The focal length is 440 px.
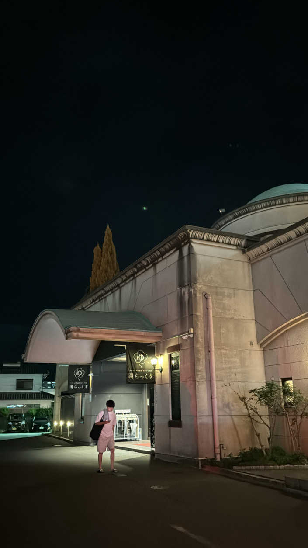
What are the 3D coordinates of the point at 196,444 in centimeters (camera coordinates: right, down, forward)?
(119, 481, 1231)

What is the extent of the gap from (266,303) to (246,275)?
1286 mm

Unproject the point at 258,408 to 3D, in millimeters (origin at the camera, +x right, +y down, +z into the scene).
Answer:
(3233, 4147, 13541)

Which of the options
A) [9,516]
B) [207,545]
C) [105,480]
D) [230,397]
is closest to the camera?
[207,545]

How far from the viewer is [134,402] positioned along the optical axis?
21.3m

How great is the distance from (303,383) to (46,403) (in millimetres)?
42610

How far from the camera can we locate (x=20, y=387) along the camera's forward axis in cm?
5214

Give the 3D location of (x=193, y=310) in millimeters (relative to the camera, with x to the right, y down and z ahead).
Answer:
(1192, 1124, 13365)

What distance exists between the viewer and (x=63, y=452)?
1696 centimetres

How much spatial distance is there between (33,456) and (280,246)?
11.2 meters

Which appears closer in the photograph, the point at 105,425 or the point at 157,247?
the point at 105,425

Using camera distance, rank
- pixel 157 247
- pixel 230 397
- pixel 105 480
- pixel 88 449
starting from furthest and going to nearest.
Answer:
1. pixel 88 449
2. pixel 157 247
3. pixel 230 397
4. pixel 105 480

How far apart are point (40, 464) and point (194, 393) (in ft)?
17.1

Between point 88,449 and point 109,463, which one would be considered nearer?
point 109,463

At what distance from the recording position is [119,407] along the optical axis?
67.9 ft

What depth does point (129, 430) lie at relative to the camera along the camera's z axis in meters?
21.0

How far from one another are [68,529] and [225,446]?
291 inches

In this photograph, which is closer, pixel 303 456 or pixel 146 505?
pixel 146 505

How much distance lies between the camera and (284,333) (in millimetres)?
13612

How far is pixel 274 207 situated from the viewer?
19292 mm

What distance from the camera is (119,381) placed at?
68.5 feet

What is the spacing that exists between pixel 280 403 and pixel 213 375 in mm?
1973

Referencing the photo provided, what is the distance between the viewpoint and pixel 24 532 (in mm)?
5989
